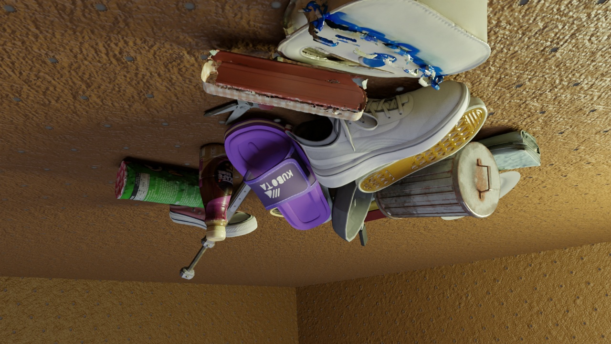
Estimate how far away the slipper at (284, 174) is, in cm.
72.6
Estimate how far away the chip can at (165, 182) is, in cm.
87.3
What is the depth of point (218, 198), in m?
0.74
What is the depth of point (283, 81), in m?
0.47
